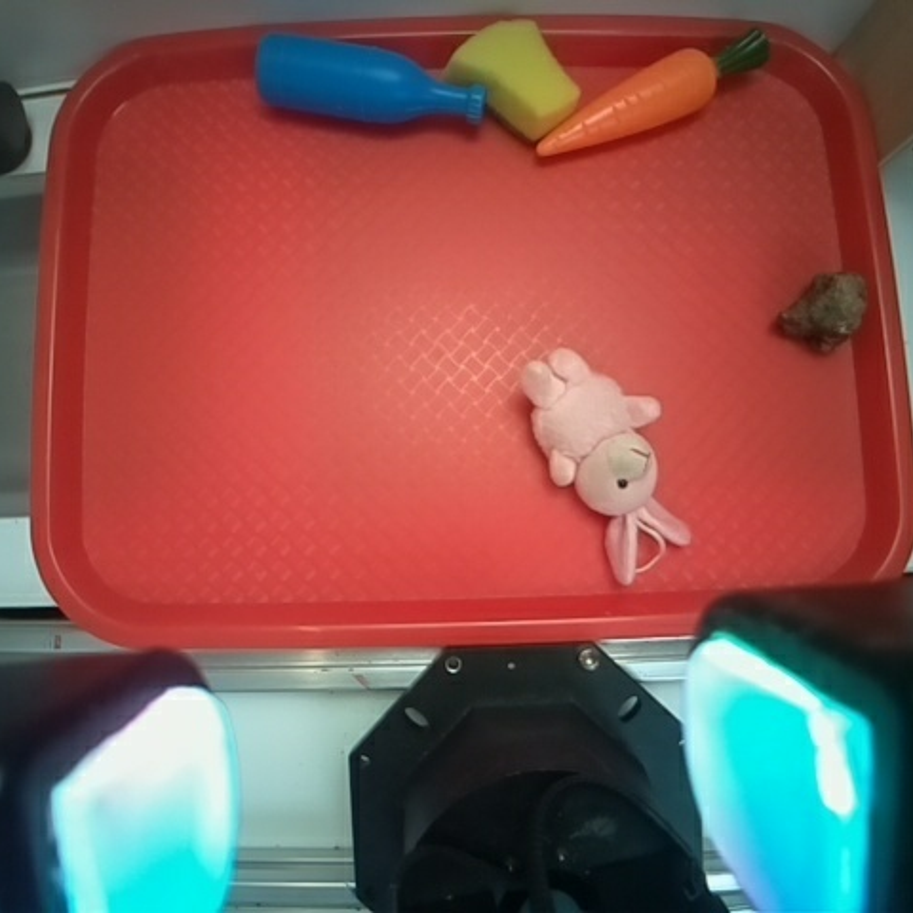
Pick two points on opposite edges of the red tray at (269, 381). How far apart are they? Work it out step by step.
Real size ~ 42.4 cm
Opposite edges: (36, 338), (899, 335)
Apparent size = sqrt((899 - 36)**2 + (338 - 335)**2) = 863 px
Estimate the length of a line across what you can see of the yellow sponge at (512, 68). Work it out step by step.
Real size ~ 6.2 cm
Opposite edges: (471, 36), (572, 114)
Apparent size = sqrt((572 - 471)**2 + (114 - 36)**2) = 128 px
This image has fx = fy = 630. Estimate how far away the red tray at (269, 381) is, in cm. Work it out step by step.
Depth = focal length * real size / apparent size = 630 * 42.4 / 863 = 31.0 cm
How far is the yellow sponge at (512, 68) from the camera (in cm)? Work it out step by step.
Depth = focal length * real size / apparent size = 630 * 6.2 / 128 = 30.5 cm
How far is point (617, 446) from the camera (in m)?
0.284
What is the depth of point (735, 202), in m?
0.322
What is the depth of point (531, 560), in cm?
30.2
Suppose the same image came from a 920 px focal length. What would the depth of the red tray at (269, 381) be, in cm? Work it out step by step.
Depth = focal length * real size / apparent size = 920 * 42.4 / 863 = 45.2 cm
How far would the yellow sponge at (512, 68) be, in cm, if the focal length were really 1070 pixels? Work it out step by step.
Depth = focal length * real size / apparent size = 1070 * 6.2 / 128 = 51.8 cm
